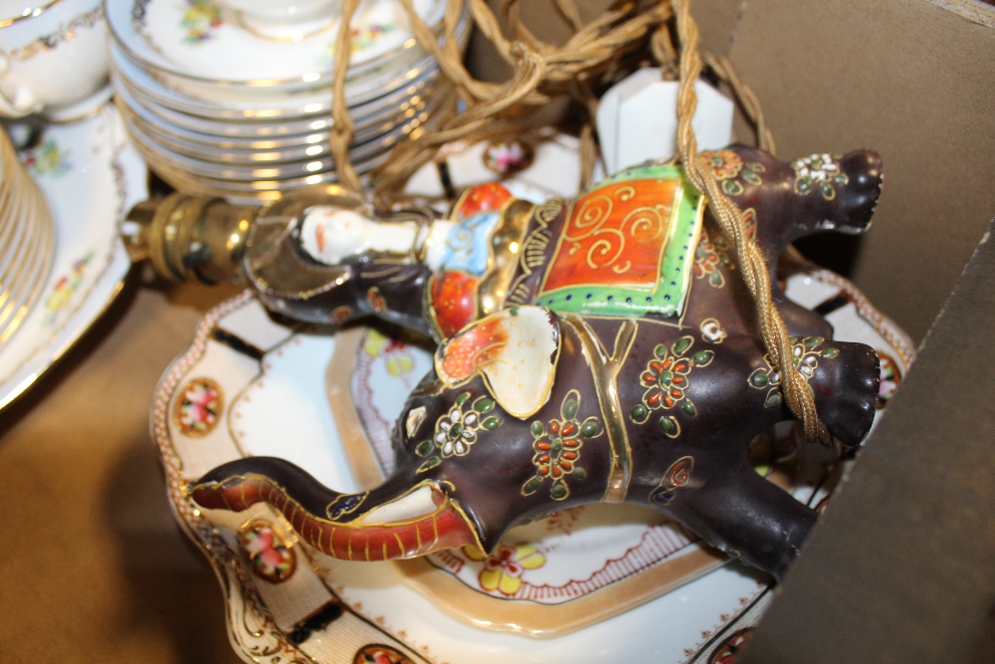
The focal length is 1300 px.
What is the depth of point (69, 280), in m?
0.561
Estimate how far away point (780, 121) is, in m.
0.524
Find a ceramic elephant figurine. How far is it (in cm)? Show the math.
Pixel: (569, 355)
Opposite edges: (191, 490), (873, 350)
Span in pixels = √((873 − 191)² + (490 − 350)²) = 696 px
Actual span ≈ 23.0 cm
Depth = focal length × actual span / span in pixels = 1300 × 23.0 / 696 = 43.0 cm
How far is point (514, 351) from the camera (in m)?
0.423
